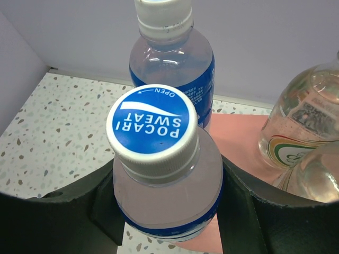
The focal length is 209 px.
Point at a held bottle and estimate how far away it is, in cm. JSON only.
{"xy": [168, 185], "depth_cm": 9.0}
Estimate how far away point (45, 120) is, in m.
0.78
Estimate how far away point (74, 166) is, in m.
0.68
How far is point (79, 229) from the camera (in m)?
0.07
